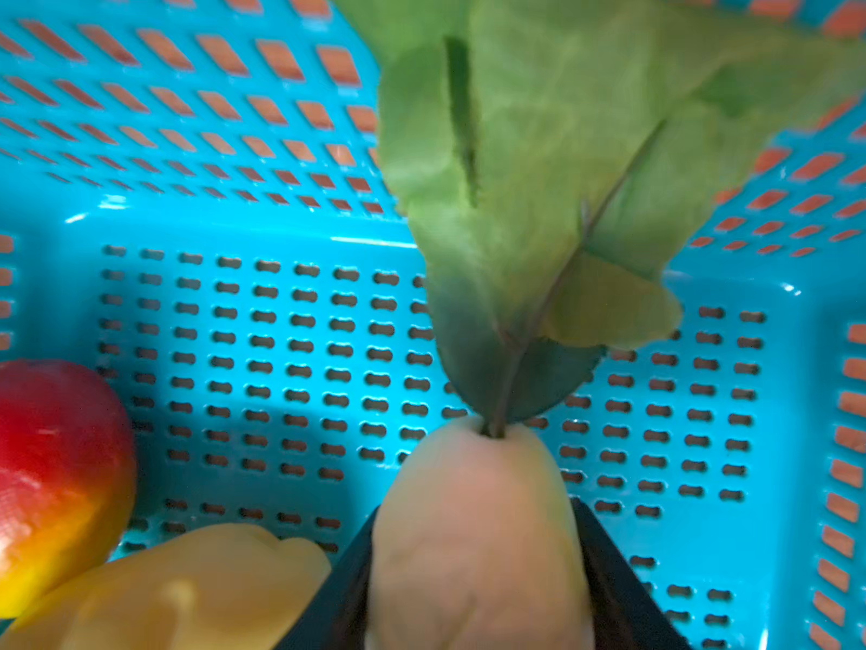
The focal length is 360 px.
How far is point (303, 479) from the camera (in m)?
0.141
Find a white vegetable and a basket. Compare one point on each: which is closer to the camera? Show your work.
White vegetable: pixel (478, 565), depth ≈ 5.9 cm
Basket: pixel (784, 454), depth ≈ 13.4 cm
Compare the depths: 5.9 < 13.4
Answer: white vegetable
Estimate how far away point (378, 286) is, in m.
0.137
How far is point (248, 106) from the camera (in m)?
0.082
